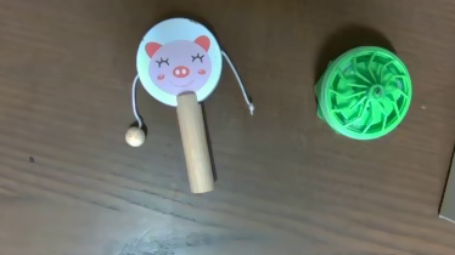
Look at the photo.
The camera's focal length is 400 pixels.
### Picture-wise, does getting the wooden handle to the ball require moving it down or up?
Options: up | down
up

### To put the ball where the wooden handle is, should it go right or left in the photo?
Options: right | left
left

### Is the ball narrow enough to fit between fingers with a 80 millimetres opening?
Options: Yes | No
Yes

